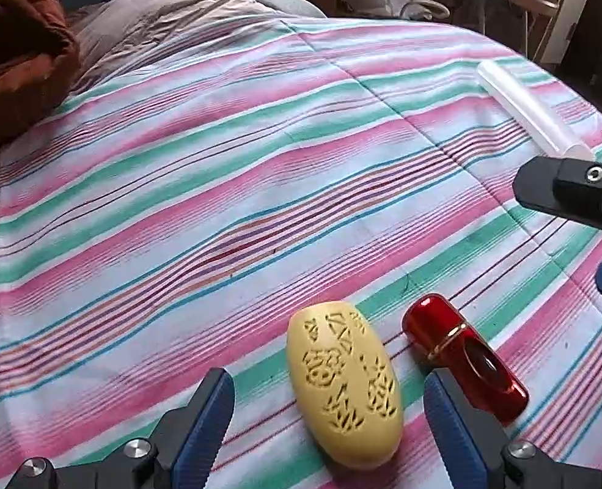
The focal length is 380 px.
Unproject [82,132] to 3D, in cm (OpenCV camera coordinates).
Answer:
(-19.1, -10.0, 27.8)

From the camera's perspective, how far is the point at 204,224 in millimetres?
219

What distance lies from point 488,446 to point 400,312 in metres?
0.118

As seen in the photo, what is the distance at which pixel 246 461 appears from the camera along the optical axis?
0.461 ft

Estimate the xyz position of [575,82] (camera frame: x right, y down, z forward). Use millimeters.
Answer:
(1559, -987, 1604)

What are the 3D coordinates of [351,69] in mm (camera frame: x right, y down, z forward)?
(48, -175, 344)

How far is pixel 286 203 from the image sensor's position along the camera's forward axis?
0.760 ft

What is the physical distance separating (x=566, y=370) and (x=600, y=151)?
28.8cm

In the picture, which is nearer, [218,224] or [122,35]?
[218,224]

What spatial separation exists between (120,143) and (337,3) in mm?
786

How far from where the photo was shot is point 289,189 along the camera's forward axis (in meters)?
0.239

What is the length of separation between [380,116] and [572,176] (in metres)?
0.226

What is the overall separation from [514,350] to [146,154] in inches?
10.77

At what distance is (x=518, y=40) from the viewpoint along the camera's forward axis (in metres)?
1.398

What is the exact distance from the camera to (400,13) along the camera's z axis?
0.802 metres

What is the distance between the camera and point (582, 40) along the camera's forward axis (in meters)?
1.480

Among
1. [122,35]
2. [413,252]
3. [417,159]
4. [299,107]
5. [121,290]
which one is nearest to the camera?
[121,290]

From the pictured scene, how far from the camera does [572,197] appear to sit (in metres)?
0.087

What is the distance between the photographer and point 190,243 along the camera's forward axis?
0.211m

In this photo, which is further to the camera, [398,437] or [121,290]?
[121,290]

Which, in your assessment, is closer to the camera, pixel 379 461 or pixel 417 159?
pixel 379 461

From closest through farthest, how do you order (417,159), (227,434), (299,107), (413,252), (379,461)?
(379,461) < (227,434) < (413,252) < (417,159) < (299,107)

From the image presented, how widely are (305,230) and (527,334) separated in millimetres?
142
